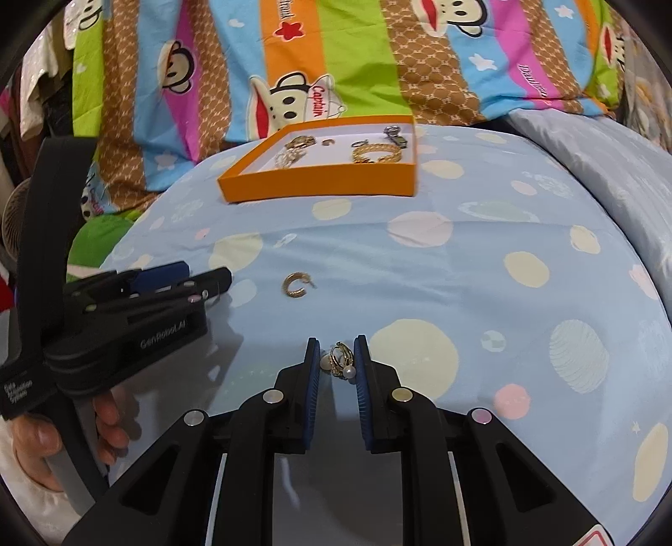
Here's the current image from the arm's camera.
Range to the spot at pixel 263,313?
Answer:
15.9 cm
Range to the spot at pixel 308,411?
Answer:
7.4 cm
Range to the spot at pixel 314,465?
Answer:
9.5 cm
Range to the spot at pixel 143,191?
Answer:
50.6 cm
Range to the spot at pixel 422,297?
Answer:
14.5 cm
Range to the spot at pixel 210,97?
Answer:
48.9 cm
